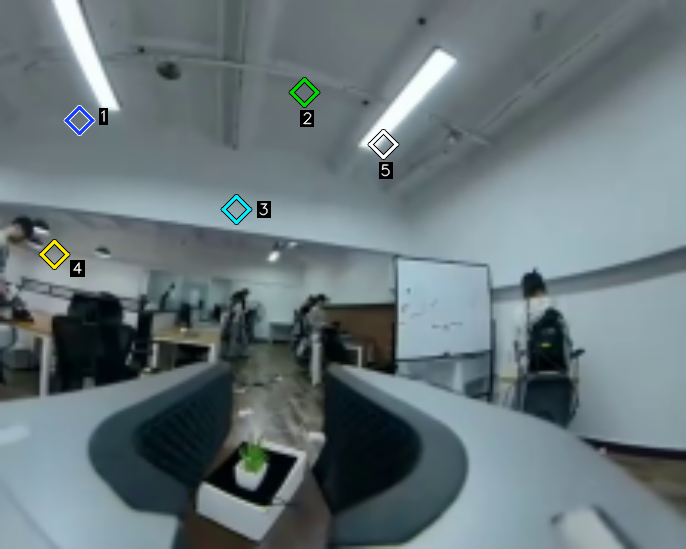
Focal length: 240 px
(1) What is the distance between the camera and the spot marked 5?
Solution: roughly 299 centimeters
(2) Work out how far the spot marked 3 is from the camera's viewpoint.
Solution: roughly 276 centimeters
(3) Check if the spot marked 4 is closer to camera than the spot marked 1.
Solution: no
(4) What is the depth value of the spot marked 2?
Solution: roughly 217 centimeters
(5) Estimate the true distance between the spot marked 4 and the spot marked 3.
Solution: roughly 481 centimeters
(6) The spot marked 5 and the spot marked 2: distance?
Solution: roughly 125 centimeters
